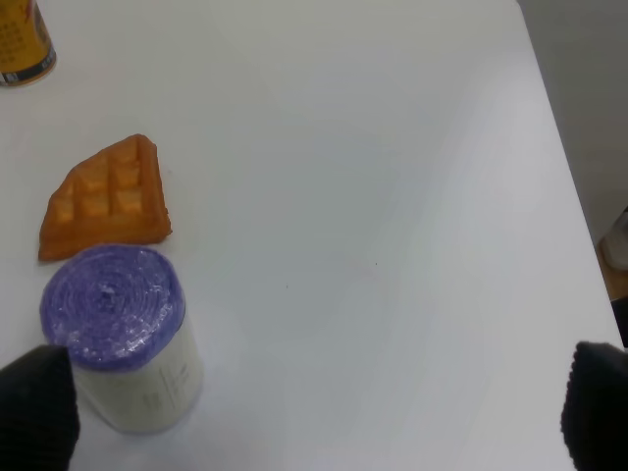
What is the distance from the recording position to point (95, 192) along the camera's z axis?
1.282 ft

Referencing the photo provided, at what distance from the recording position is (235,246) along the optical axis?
1.321ft

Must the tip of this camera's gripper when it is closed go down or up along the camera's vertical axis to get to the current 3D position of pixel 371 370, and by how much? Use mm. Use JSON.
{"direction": "down", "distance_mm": 47}

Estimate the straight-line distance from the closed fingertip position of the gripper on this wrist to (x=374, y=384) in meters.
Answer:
0.23

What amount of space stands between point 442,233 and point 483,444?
144 millimetres

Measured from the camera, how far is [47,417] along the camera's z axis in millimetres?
103

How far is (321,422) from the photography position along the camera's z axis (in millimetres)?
332

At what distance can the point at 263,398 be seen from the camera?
340mm

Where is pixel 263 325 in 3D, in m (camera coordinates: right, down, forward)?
(-0.030, 0.053, 0.367)

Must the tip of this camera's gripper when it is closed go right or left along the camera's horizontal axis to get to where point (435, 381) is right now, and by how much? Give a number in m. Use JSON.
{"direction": "right", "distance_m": 0.067}

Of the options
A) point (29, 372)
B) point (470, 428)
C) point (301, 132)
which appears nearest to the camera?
point (29, 372)

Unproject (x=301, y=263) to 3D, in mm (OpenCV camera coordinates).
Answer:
(-7, 16, 395)

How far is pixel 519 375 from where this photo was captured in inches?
13.70

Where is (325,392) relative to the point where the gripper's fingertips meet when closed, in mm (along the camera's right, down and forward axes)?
(3, 57, 222)

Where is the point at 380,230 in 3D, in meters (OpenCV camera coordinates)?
(0.048, -0.006, 0.411)

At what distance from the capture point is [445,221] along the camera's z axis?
0.42 meters

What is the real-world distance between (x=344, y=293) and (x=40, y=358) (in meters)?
0.28

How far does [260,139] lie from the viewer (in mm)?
462

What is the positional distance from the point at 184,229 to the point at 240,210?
4.1cm

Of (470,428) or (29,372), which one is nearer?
(29,372)

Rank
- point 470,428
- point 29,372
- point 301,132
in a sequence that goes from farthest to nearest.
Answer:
point 301,132 → point 470,428 → point 29,372

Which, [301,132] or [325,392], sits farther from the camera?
[301,132]

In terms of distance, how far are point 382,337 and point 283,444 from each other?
0.09 meters

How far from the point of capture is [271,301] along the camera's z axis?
1.237 ft

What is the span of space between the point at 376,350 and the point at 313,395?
0.05 m

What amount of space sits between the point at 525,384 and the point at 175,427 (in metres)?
0.20

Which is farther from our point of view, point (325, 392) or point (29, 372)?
point (325, 392)
